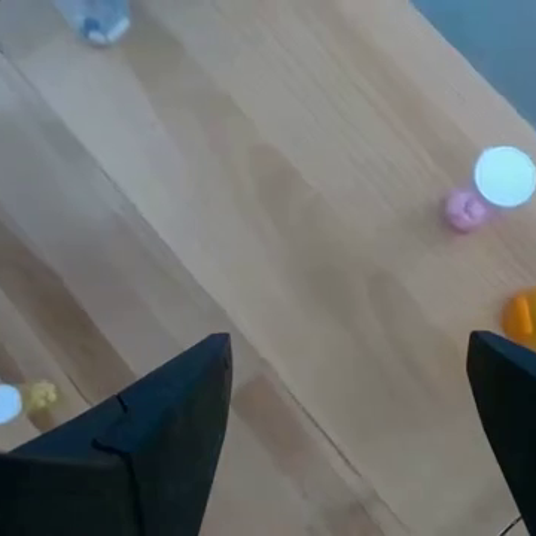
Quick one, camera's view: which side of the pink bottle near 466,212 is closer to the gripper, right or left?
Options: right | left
left

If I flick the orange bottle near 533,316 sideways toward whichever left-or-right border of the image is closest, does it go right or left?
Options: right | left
right

